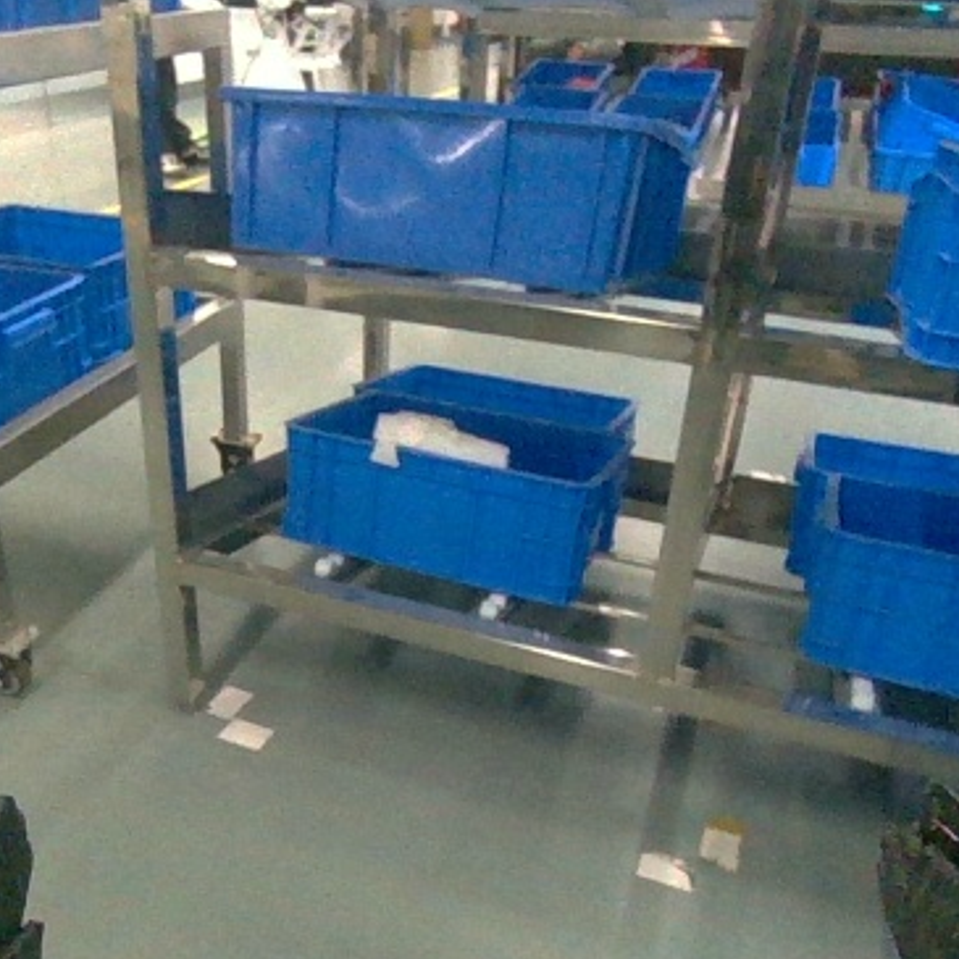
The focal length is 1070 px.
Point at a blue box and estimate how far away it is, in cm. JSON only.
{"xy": [516, 532], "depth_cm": 133.5}
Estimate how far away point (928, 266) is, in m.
0.88
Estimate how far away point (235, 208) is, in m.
1.22
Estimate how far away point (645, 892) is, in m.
1.29
